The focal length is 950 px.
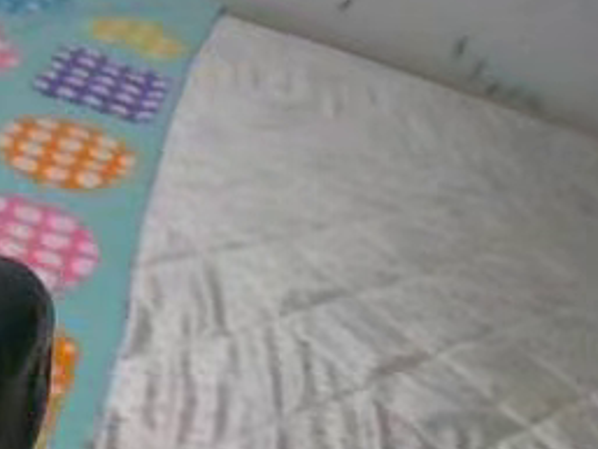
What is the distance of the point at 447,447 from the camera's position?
67.2cm

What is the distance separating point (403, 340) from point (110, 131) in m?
0.348

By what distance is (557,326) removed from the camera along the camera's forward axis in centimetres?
87.3

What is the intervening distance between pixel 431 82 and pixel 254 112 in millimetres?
386

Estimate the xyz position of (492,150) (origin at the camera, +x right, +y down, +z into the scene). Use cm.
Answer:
(24.4, -9.2, 120.5)

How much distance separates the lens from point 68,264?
710 mm

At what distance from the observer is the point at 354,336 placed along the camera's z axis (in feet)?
2.469

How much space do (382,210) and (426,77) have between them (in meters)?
0.484

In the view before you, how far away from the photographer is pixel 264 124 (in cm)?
103.9

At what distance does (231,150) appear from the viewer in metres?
0.958

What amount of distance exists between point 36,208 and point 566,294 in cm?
51.3

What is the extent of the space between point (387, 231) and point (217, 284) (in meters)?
0.232

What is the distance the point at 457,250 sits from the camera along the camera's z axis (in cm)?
93.7

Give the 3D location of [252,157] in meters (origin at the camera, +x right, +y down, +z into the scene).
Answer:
(-0.048, -0.067, 0.964)

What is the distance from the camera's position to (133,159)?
2.875 feet

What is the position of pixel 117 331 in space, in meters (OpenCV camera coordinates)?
(-0.128, 0.076, 0.663)

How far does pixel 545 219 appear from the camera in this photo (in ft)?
3.518
